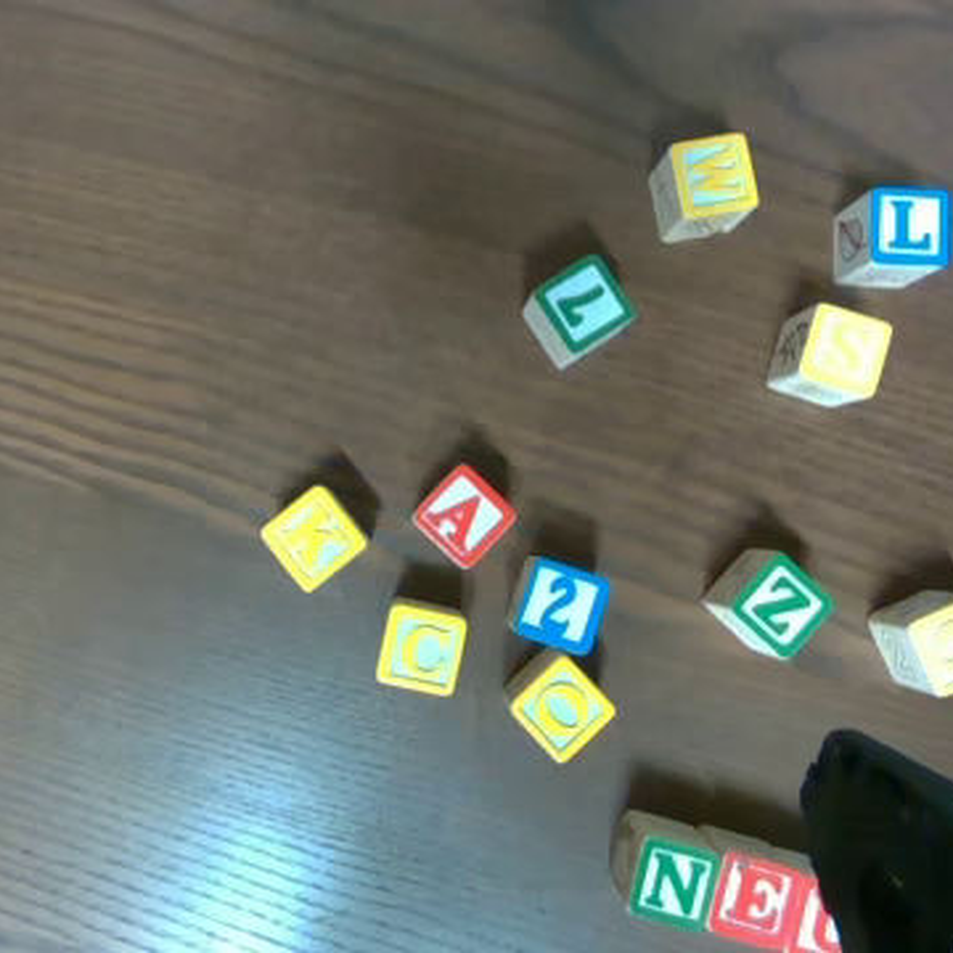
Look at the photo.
**Give the distance from the end effector fingertips to the yellow cube at (x=313, y=538). Measure in cm. A rough figure will do. Say it as you would aloud.**
Twenty-three centimetres.

**distance from fingertips to the yellow block at (x=424, y=631) (cm)? A rough figure will do. Say it as you would aloud.**
Twenty-three centimetres.

